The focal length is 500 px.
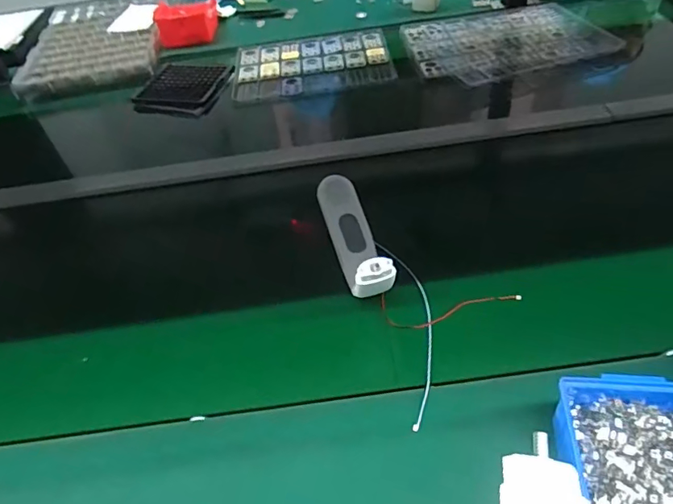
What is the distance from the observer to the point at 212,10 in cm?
122.5

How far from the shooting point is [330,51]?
1097 millimetres

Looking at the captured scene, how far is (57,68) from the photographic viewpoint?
3.745 ft

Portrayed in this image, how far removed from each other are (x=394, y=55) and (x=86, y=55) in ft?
2.339

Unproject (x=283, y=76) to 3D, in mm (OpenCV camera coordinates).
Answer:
(-110, -363, 1040)

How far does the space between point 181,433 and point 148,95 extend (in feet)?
2.428

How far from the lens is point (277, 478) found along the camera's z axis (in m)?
0.454

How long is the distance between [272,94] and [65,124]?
642 mm

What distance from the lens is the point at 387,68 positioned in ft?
3.338

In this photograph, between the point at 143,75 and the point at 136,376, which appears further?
the point at 143,75

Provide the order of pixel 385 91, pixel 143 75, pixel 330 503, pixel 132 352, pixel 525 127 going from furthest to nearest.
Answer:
pixel 143 75 → pixel 385 91 → pixel 525 127 → pixel 132 352 → pixel 330 503

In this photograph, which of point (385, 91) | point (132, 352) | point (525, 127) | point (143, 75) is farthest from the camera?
point (143, 75)

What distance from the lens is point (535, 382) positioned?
18.57 inches

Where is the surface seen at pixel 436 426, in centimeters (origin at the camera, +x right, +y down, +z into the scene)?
(9.4, 16.5, 47.4)

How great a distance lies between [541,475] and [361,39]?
3.434ft

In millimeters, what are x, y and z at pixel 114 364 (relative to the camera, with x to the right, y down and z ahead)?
(-280, 142, 634)

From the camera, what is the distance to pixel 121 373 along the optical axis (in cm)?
63.7

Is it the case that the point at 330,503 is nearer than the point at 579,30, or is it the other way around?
the point at 330,503

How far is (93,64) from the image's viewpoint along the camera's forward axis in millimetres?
1119

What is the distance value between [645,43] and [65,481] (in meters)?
2.029

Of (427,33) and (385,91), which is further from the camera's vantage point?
(427,33)

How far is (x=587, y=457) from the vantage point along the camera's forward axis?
412mm

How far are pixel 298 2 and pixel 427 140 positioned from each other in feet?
2.360
